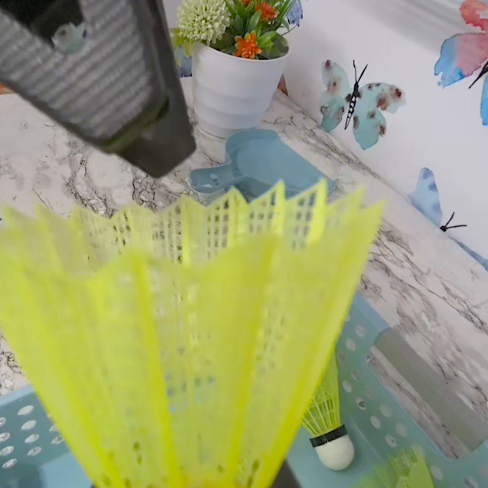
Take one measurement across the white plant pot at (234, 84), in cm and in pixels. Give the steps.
Physical span ~ 10.3 cm
Edge pixels: (193, 89), (271, 96)
Span in the image = sqrt((271 - 193)**2 + (96 - 89)**2) = 78 px
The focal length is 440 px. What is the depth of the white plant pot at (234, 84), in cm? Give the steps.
Depth = focal length * physical span / span in the image = 440 * 10.3 / 78 = 58.1 cm
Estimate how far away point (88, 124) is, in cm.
6.4
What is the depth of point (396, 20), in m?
0.543
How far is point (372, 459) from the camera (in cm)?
32.4
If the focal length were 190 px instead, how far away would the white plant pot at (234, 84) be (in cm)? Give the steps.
Depth = focal length * physical span / span in the image = 190 * 10.3 / 78 = 25.1 cm
